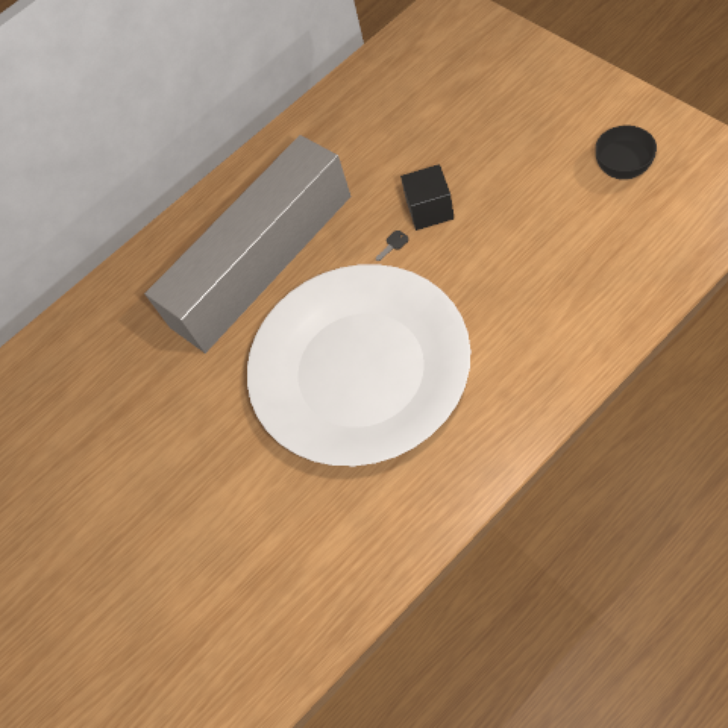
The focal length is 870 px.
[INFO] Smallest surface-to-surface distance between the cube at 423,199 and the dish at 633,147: 17.1 centimetres
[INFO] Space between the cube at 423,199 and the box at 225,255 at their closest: 6.8 centimetres
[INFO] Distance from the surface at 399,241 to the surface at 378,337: 12.6 centimetres
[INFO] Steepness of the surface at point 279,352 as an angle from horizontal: 25 deg
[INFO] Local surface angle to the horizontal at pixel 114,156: 90 deg
